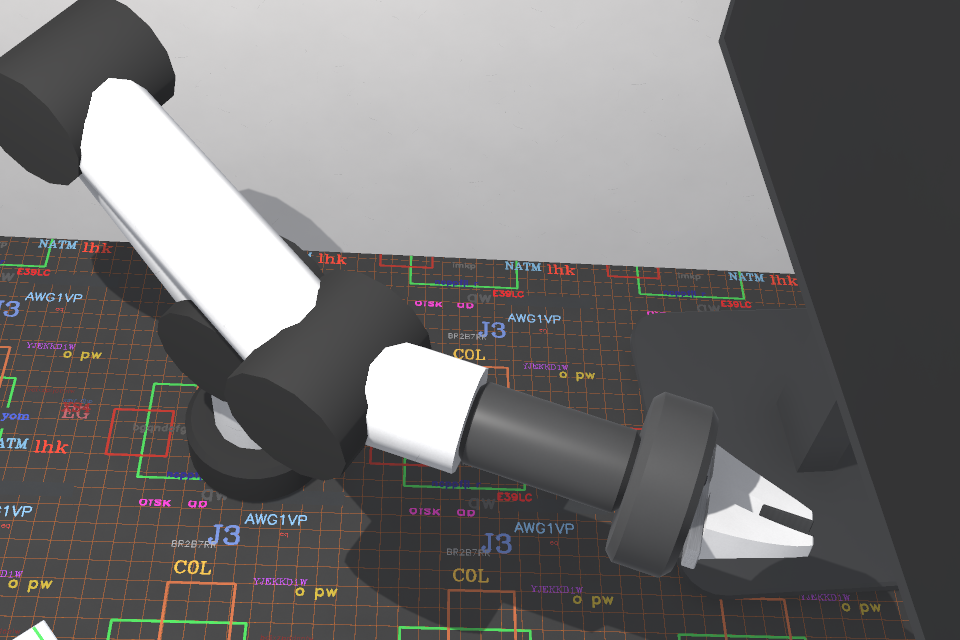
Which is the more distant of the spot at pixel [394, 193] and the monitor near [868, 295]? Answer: spot at pixel [394, 193]
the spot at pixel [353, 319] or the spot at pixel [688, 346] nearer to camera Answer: spot at pixel [353, 319]
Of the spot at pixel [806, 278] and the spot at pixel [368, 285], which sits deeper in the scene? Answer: spot at pixel [806, 278]
